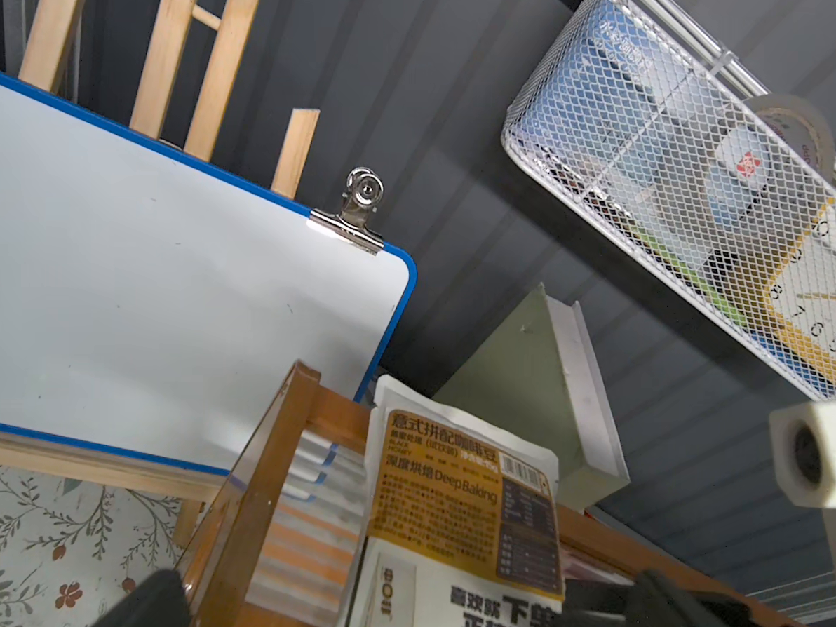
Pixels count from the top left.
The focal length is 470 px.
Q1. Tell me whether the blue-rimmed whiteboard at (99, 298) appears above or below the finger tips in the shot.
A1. above

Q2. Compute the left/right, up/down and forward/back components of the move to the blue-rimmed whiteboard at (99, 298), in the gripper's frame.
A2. left: 7.4 in, down: 1.2 in and forward: 8.1 in

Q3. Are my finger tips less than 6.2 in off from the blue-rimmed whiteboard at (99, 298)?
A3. no

